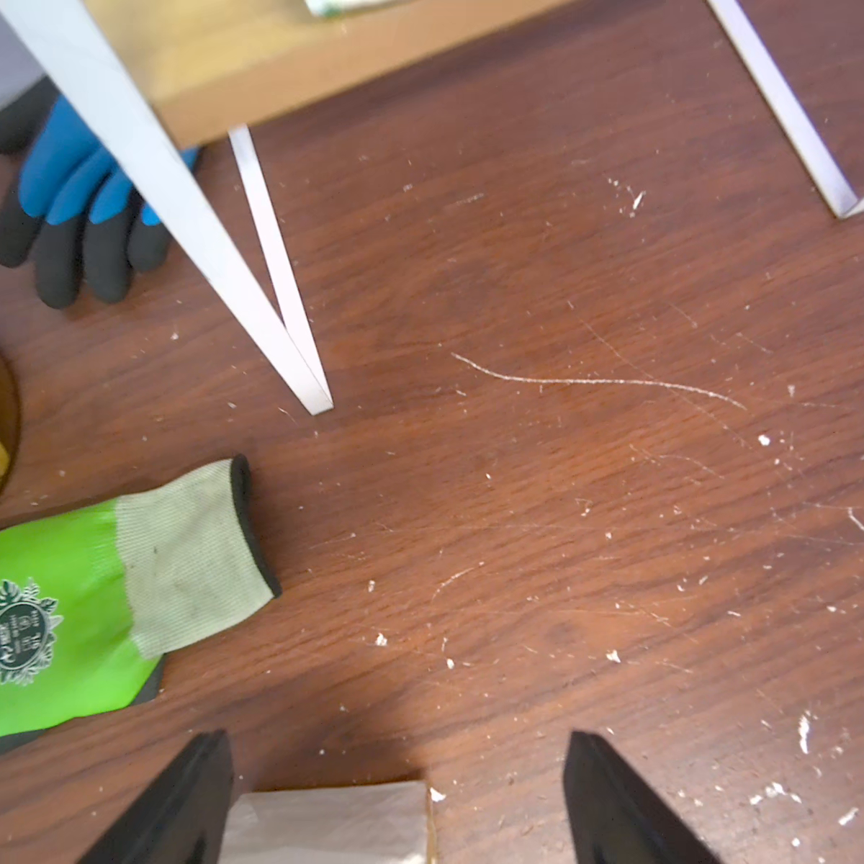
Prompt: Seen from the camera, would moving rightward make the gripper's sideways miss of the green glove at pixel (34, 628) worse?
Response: yes

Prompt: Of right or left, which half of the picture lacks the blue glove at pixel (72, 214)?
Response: right

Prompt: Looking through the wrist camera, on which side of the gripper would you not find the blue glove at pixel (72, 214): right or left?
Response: right

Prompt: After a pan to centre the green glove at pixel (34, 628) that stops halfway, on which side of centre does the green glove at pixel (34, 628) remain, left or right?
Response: left

